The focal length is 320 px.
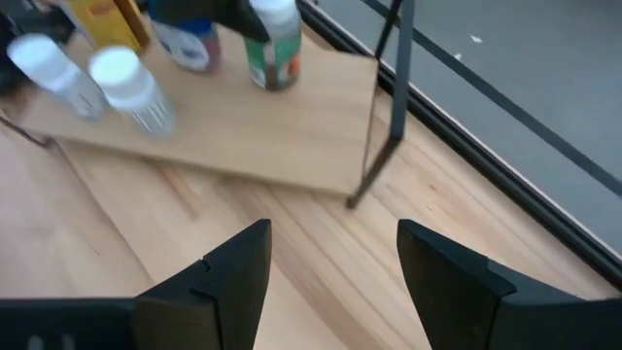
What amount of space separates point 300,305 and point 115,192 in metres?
0.26

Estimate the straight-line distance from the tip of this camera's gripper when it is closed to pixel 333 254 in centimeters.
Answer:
26.8

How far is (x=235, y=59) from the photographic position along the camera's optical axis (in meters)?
0.41

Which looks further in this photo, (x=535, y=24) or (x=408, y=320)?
(x=535, y=24)

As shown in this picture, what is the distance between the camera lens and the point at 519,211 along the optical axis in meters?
0.40

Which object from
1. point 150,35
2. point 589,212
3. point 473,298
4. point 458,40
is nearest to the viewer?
point 473,298

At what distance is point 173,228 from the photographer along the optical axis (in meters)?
0.37

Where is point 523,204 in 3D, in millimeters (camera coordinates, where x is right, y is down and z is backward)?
(270, 35, -395)

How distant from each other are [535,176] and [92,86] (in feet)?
5.32

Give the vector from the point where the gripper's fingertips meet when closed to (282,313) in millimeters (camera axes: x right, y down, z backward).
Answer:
(-39, 128, -231)

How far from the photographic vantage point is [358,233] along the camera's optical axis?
377 mm

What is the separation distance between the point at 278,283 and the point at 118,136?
0.25m

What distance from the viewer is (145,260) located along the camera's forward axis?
1.163 ft

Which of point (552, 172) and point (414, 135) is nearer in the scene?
point (414, 135)

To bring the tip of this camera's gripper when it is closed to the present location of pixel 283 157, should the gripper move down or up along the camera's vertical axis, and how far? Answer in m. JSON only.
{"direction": "up", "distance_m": 0.041}

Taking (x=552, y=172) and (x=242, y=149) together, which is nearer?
(x=242, y=149)

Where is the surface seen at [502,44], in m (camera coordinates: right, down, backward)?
(1.036, -0.708, -1.671)

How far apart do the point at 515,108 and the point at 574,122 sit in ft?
0.94

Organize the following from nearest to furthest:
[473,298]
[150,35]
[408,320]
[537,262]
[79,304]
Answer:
[79,304]
[473,298]
[408,320]
[537,262]
[150,35]

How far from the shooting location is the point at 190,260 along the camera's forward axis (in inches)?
14.06

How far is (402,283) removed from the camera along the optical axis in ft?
1.17

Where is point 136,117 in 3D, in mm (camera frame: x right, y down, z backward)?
(-177, -62, -323)

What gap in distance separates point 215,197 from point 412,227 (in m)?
0.32

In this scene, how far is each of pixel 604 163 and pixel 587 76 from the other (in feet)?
1.66

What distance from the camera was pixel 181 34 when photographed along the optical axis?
13.40 inches

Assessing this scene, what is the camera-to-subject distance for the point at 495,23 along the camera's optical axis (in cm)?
172.5

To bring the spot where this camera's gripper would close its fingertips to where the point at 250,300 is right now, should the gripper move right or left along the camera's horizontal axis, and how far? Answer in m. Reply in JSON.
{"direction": "left", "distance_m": 0.025}
